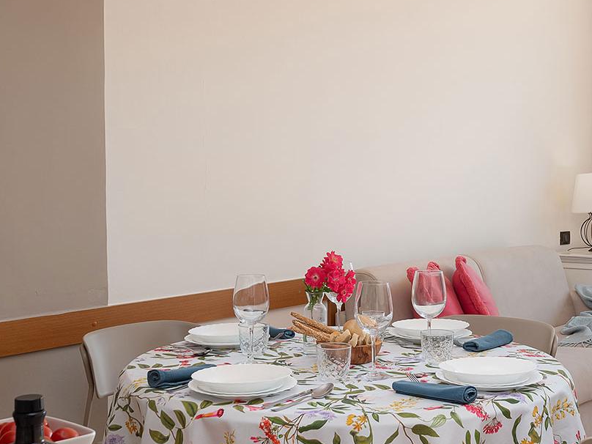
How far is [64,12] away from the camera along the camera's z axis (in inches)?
117

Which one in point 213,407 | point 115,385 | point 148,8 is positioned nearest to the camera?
point 213,407

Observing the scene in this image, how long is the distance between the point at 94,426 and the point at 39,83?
1177mm

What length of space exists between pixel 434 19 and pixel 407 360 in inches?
104

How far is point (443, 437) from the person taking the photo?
186cm

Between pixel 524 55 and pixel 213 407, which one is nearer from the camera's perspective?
pixel 213 407

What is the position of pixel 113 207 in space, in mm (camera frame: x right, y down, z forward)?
(-655, -51, 3153)

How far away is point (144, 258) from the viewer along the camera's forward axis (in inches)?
129

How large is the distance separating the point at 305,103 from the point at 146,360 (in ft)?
5.74

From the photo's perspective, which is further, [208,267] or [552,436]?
[208,267]

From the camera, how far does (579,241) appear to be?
5971mm

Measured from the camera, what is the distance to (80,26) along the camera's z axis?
302 centimetres

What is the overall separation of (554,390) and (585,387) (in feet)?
5.37

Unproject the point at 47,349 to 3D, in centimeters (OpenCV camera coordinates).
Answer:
(-84, 43, 298)

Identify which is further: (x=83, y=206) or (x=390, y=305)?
(x=83, y=206)

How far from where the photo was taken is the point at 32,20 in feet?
9.47

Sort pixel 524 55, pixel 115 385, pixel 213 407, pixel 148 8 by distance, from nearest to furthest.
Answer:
pixel 213 407 → pixel 115 385 → pixel 148 8 → pixel 524 55

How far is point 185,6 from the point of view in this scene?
3383 millimetres

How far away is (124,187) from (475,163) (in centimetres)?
239

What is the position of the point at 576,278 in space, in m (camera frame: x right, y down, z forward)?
(1.69, 0.34, 5.24)

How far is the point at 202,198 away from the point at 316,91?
82cm

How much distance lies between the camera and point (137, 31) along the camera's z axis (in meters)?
3.22

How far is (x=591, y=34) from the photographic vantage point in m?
6.00
